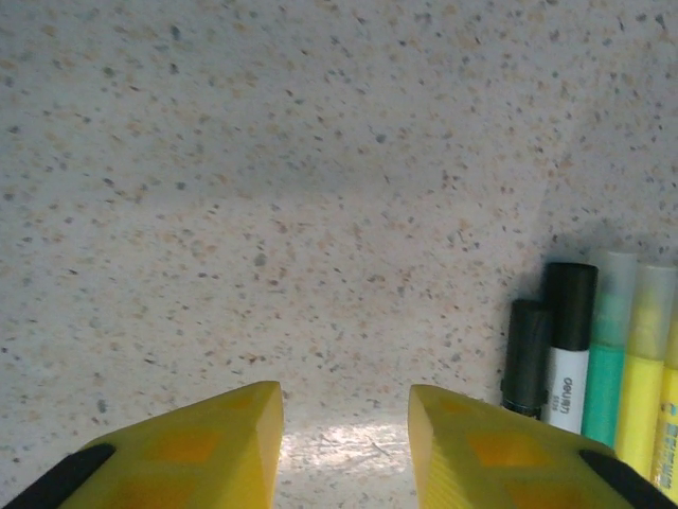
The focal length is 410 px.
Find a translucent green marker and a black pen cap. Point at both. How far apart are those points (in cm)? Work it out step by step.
Translucent green marker: at (616, 267), depth ≈ 15.0 cm
Black pen cap: at (570, 281), depth ≈ 14.8 cm
Difference across the image ≈ 1.9 cm
Depth difference = 15.0 - 14.8 = 0.2 cm
Straight-line distance = √(difference across the image² + depth difference²) = √(1.9² + 0.2²) = 1.9 cm
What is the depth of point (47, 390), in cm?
15.8
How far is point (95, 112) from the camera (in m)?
0.14
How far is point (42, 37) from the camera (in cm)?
13.9
